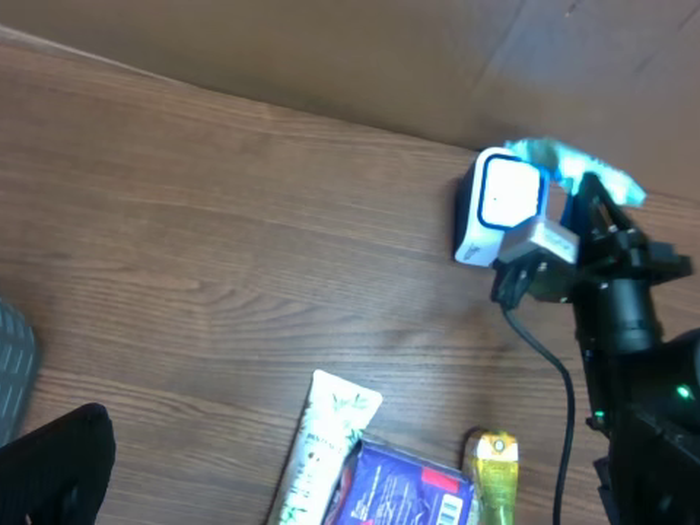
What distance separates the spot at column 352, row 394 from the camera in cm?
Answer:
50.0 cm.
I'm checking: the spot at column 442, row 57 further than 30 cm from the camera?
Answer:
Yes.
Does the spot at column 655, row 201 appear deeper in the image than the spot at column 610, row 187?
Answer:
Yes.
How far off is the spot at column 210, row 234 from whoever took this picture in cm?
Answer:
55.7 cm.
